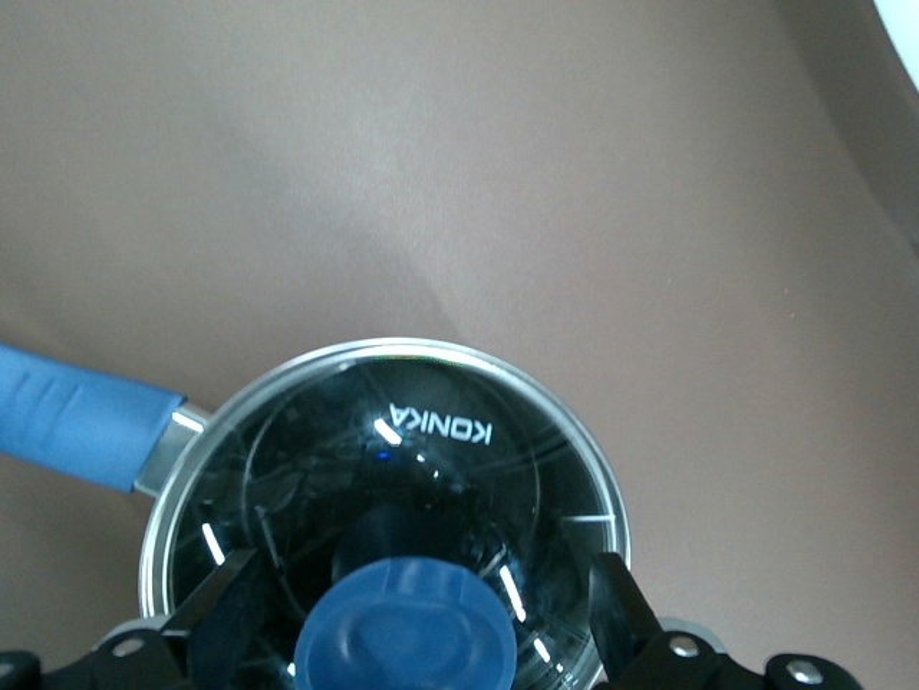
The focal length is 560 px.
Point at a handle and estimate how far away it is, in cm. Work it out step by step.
Position in the image: (81, 423)
Edges: (64, 471), (92, 372)
Apparent size = √((92 - 64)² + (471 - 372)²) = 103 px
True size ≈ 3.5 cm
Distance from the camera = focal length · true size / apparent size = 560 · 3.5 / 103 = 19.0 cm
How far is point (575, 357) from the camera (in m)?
0.289
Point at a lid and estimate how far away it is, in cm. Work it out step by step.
Position in the image: (371, 452)
Edges: (154, 513), (623, 513)
Apparent size = 623 - 154 = 469 px
True size ≈ 16.4 cm
Distance from the camera = focal length · true size / apparent size = 560 · 16.4 / 469 = 19.6 cm
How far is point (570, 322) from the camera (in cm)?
28.7
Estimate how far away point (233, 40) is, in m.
0.255
